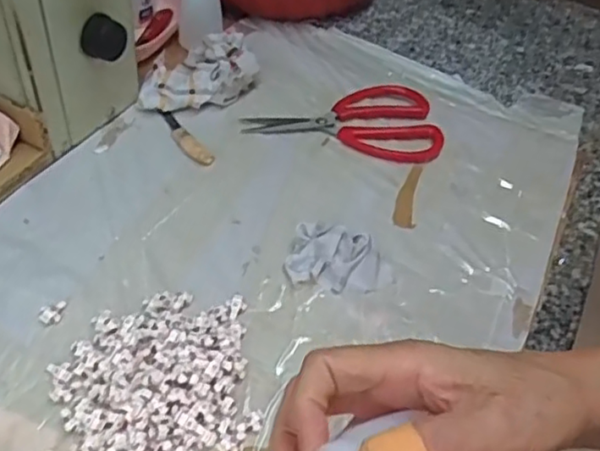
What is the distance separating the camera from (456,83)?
0.62m

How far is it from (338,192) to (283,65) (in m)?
0.18

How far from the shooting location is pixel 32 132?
0.44 metres

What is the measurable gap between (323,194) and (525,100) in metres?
0.28

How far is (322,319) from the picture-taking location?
389mm

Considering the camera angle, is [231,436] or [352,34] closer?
[231,436]

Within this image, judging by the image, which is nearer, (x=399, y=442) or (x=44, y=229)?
(x=399, y=442)

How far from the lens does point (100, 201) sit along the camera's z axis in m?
0.45

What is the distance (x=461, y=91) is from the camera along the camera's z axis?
61.0 cm

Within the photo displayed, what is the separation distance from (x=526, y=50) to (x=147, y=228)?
48.6 cm

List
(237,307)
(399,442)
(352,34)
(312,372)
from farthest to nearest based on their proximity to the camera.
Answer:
(352,34) → (237,307) → (312,372) → (399,442)

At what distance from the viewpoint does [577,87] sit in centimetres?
64.7

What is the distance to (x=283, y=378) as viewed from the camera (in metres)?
0.36

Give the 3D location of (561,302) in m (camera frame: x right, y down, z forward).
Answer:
(0.186, 0.054, 0.437)

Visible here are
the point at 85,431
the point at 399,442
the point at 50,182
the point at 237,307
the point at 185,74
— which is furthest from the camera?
the point at 185,74

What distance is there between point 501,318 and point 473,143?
18.3 centimetres

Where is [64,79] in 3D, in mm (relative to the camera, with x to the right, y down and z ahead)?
(-170, -105, 444)

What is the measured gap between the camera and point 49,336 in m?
0.36

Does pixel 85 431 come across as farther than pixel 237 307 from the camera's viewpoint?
No

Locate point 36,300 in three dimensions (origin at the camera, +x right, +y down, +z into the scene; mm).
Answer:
(-162, 46, 378)

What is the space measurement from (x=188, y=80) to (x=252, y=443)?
1.037 feet

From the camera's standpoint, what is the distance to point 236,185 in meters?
0.47

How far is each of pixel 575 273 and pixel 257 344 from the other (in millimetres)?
247
